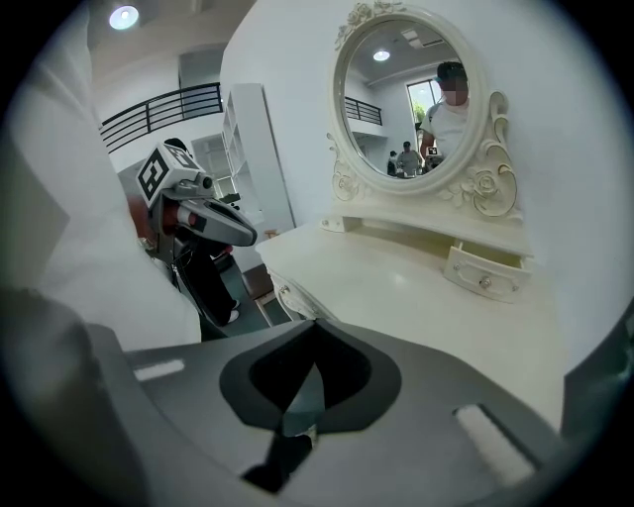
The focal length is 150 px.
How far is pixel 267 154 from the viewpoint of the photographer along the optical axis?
115.9 cm

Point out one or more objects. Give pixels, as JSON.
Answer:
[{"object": "drawer", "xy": [484, 275]}]

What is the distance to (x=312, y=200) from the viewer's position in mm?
1041

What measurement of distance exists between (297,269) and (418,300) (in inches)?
13.65

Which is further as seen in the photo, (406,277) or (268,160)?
(268,160)

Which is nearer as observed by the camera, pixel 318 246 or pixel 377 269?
pixel 377 269

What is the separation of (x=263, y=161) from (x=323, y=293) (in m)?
1.29

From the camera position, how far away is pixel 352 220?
0.64 m

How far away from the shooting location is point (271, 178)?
1249 millimetres

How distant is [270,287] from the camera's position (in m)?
1.02

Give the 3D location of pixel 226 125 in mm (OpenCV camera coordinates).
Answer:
(-1081, -1498, 1308)

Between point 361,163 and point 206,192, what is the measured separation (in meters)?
0.55

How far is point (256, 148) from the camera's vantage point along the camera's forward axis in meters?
1.09

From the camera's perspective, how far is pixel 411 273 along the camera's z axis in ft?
1.13

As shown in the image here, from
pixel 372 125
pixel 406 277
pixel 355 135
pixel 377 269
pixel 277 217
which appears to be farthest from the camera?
pixel 277 217

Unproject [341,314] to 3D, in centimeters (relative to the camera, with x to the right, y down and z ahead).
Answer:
(5.0, 13.2, 29.1)

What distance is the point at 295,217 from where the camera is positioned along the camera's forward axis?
1419mm

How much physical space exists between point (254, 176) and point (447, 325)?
1458mm
